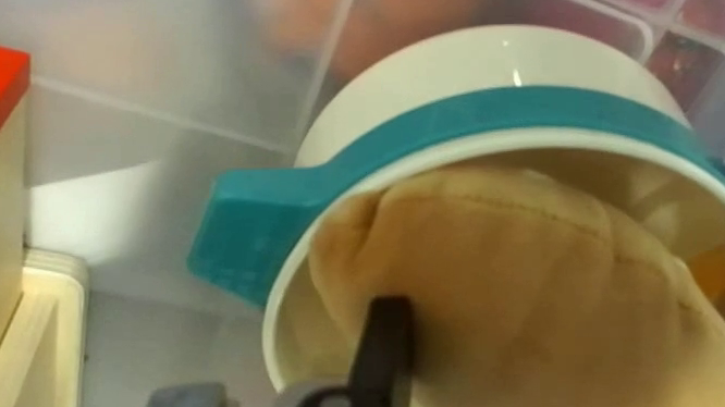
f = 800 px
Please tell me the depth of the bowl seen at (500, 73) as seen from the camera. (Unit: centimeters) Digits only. 17.9
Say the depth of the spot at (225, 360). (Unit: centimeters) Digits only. 29.6
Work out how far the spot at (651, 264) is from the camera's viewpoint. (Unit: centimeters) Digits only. 15.3
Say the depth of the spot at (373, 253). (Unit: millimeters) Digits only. 160
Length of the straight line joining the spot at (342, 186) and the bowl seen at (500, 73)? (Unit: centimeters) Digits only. 4.5
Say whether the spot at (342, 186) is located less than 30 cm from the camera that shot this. yep
